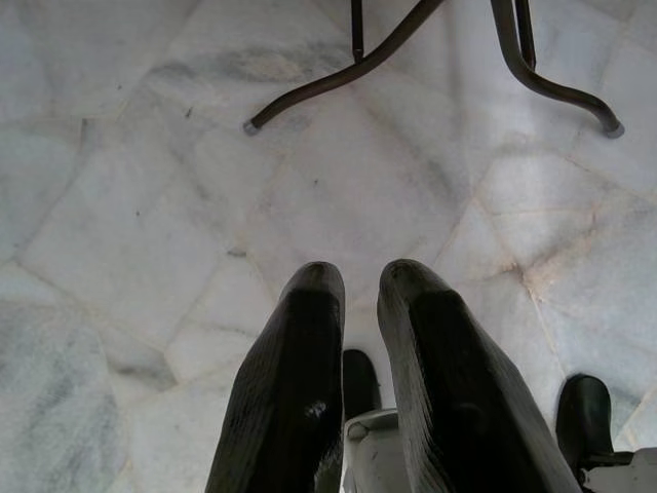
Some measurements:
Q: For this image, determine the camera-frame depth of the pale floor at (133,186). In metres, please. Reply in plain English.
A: The camera is 0.749 meters from the pale floor at (133,186).
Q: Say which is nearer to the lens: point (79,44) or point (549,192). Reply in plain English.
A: The closer one is point (549,192).
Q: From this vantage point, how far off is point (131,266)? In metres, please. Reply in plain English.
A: Roughly 0.717 meters.
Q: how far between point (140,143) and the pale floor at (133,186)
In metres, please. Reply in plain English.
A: ~0.087 meters
